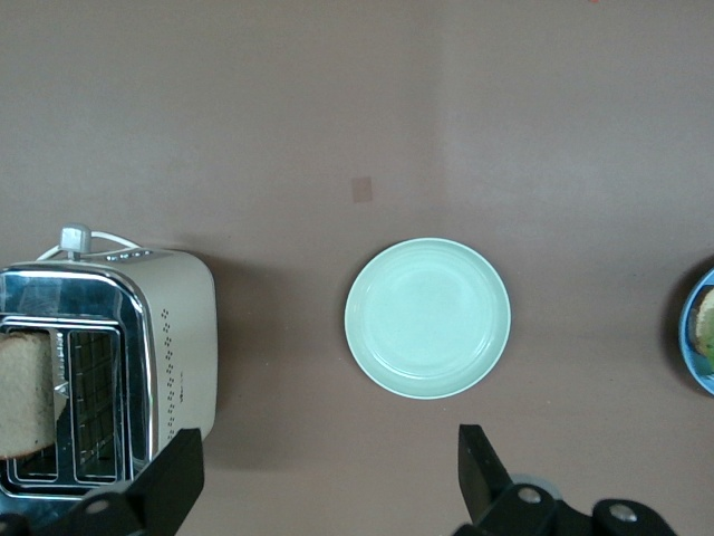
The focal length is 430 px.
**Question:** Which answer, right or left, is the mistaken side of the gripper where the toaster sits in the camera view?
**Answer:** Right.

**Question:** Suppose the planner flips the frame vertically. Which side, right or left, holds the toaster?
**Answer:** Left.

